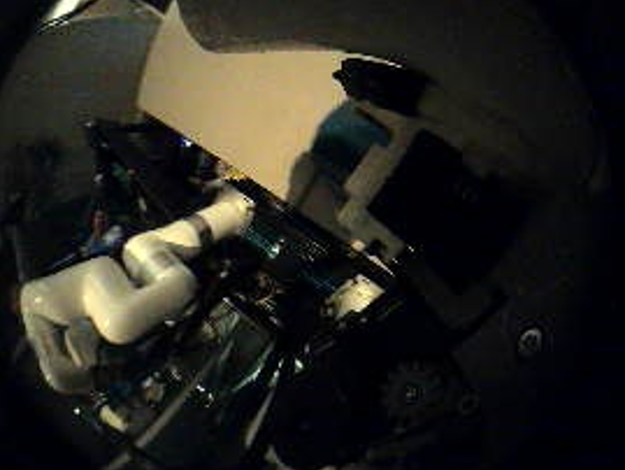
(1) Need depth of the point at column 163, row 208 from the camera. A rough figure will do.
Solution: 40cm
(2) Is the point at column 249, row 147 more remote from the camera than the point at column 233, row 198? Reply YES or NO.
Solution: NO
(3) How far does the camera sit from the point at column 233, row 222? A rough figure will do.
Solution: 45cm
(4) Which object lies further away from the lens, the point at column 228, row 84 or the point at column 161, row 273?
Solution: The point at column 228, row 84
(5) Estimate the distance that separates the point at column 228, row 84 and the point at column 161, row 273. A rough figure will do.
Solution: 43cm
